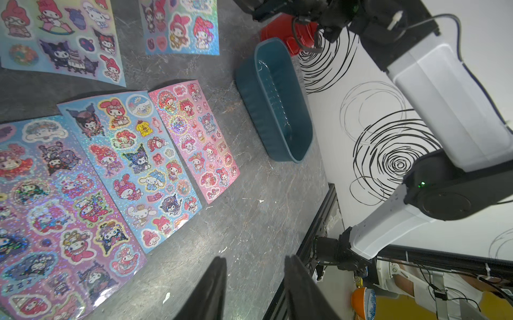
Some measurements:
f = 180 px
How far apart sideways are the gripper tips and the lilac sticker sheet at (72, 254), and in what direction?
168mm left
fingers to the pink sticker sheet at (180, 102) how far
236mm
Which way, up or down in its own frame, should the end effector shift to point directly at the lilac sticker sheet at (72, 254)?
down
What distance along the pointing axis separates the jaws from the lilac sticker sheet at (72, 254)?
49mm
